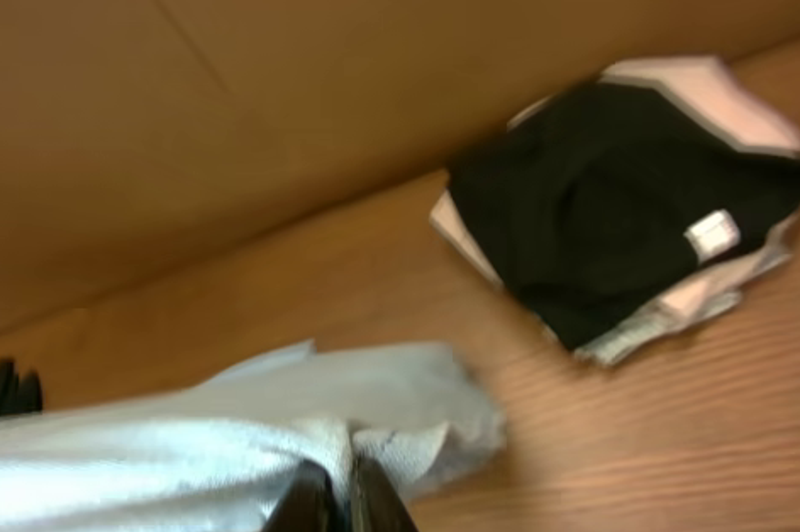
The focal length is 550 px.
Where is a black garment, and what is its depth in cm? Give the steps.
Location: (583, 193)
Opposite edges: (580, 87), (684, 277)
Size in pixels = √((684 − 580)² + (277 − 87)²) = 217 px
Actual size ≈ 18.6 cm
Depth = focal length × actual size / size in pixels = 550 × 18.6 / 217 = 47.1 cm
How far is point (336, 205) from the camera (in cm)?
72.7
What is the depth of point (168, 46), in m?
0.458
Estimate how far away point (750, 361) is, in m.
0.478
